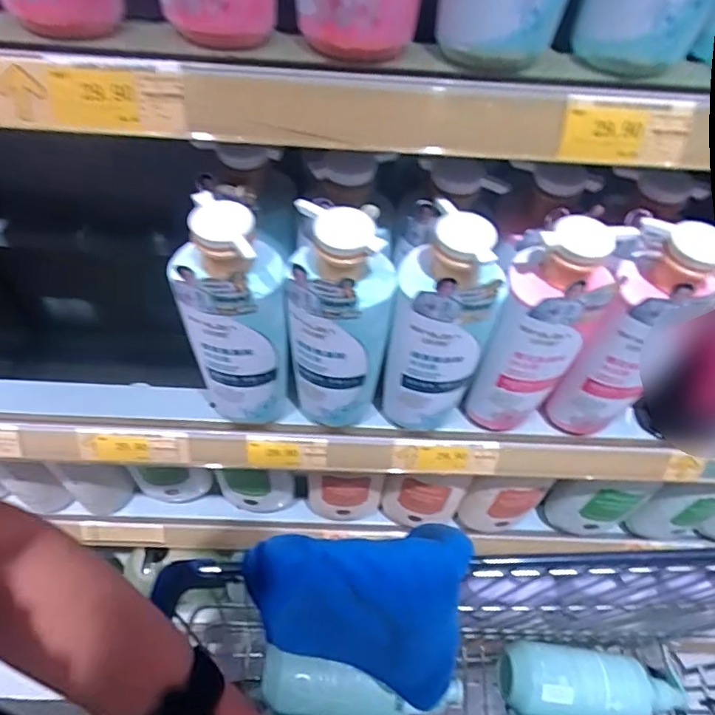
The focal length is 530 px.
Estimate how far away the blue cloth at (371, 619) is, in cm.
45.3
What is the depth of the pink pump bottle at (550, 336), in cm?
46.1
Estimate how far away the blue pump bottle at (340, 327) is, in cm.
45.2
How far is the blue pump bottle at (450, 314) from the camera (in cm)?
45.4
